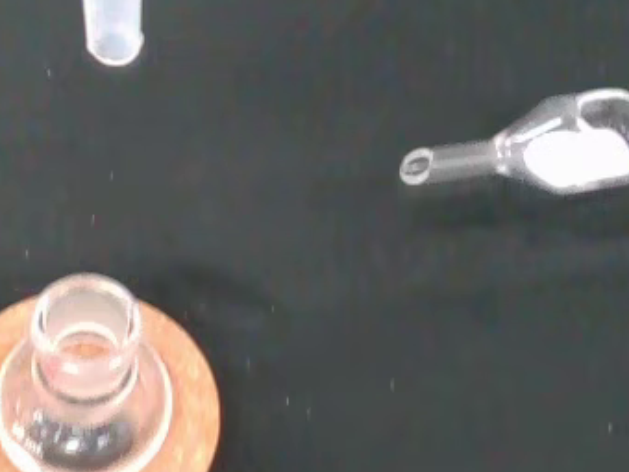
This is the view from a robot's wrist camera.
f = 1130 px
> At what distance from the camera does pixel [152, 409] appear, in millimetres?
312 millimetres.
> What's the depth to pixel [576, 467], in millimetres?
373 millimetres.
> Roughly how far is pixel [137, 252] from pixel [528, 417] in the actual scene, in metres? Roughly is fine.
0.14 metres.
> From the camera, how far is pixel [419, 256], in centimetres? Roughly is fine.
40 centimetres.
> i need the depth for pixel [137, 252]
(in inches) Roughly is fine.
15 inches.
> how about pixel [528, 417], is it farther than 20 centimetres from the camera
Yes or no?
Yes.
